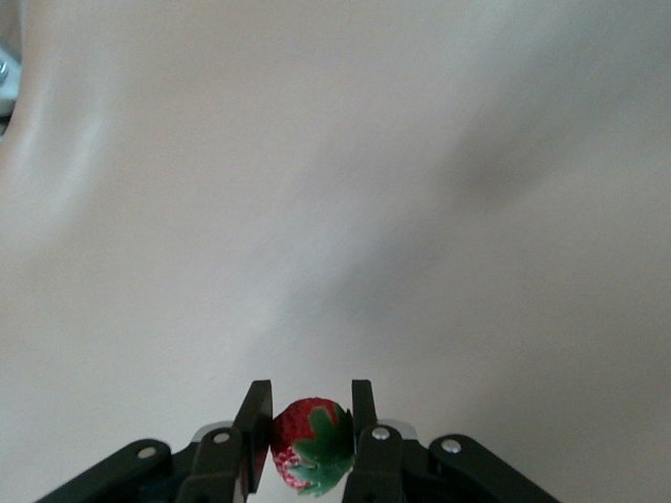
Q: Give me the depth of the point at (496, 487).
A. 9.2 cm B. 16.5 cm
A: A
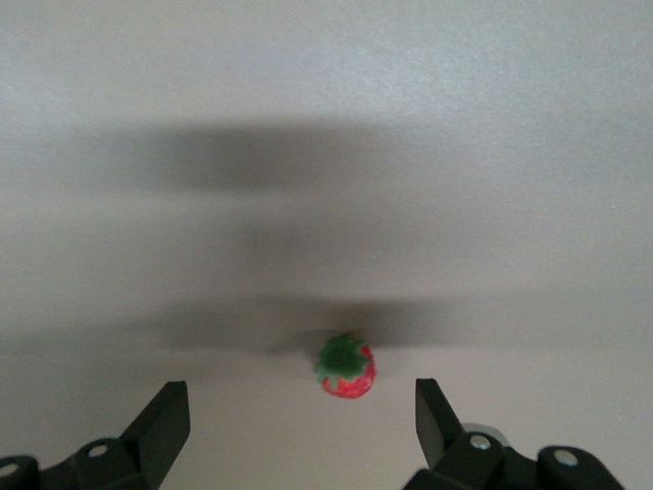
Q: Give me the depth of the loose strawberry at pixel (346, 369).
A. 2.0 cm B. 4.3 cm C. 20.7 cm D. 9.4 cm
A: C
